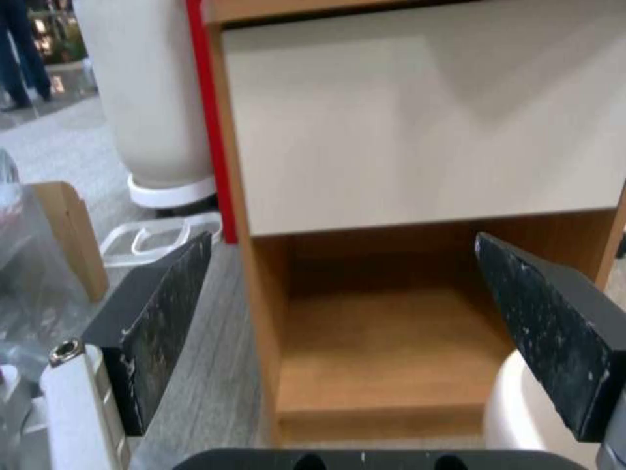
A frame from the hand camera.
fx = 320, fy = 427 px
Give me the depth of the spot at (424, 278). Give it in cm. 61.0 centimetres
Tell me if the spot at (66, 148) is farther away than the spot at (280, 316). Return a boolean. true
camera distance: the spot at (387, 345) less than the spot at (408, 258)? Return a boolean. true
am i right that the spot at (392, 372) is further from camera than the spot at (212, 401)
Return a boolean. false
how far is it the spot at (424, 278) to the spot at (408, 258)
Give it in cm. 6.1 centimetres
